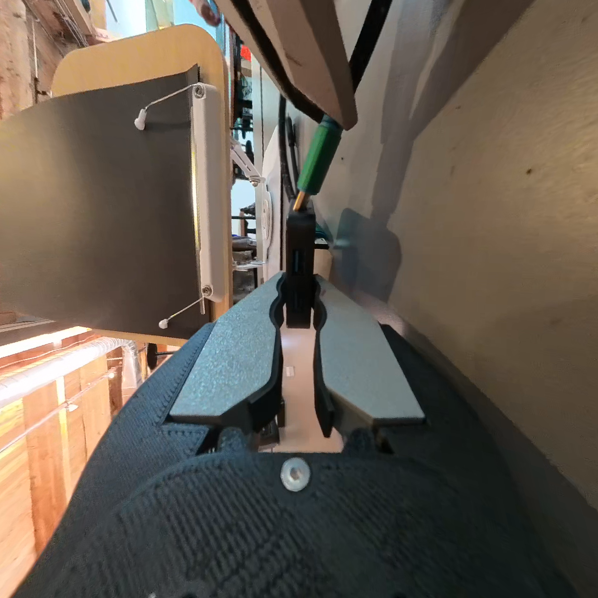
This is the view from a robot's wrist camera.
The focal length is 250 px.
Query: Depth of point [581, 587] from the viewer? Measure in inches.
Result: Its depth is about 2.1 in.
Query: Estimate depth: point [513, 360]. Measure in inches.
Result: 2.5 in from the camera.
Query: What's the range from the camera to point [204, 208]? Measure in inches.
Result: I'd estimate 9.9 in.
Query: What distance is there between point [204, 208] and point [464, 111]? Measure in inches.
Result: I get 9.1 in.
